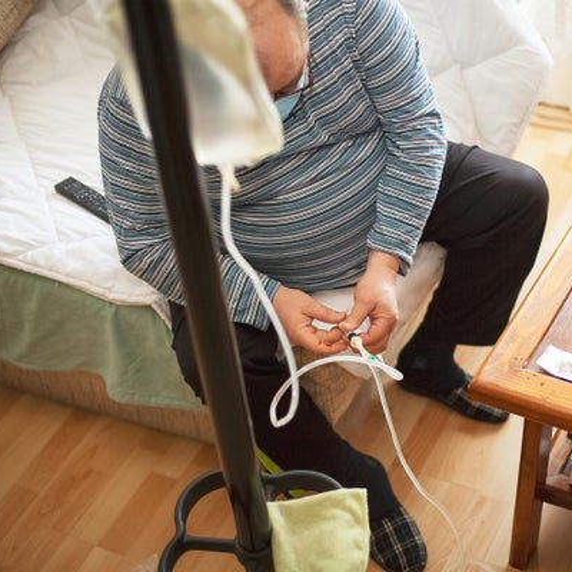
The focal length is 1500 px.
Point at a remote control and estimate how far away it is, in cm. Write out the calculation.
Position in the image: (83, 196)
Edge pixels: (60, 182), (107, 218)
Size in the image = √((107 - 60)² + (218 - 182)²) = 59 px
True size ≈ 12.0 cm
Distance = focal length · true size / size in the image = 1500 · 12.0 / 59 = 305.1 cm
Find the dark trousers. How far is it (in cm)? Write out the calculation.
Position in the image: (455, 312)
Edge pixels: (263, 449), (541, 180)
Size in the image = √((541 - 263)² + (449 - 180)²) = 387 px
True size ≈ 74.3 cm
Distance = focal length · true size / size in the image = 1500 · 74.3 / 387 = 288.0 cm
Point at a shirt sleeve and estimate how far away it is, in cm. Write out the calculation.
Position in the image: (152, 213)
Edge pixels: (100, 96), (260, 328)
Size in the image = √((260 - 100)² + (328 - 96)²) = 282 px
True size ≈ 49.6 cm
Distance = focal length · true size / size in the image = 1500 · 49.6 / 282 = 263.8 cm
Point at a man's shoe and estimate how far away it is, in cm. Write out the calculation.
Position in the image: (461, 403)
Edge pixels: (398, 382), (506, 418)
Size in the image = √((506 - 398)² + (418 - 382)²) = 114 px
True size ≈ 23.8 cm
Distance = focal length · true size / size in the image = 1500 · 23.8 / 114 = 313.2 cm
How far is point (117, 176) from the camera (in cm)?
261.2
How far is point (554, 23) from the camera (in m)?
3.63
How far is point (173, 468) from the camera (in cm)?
309.2
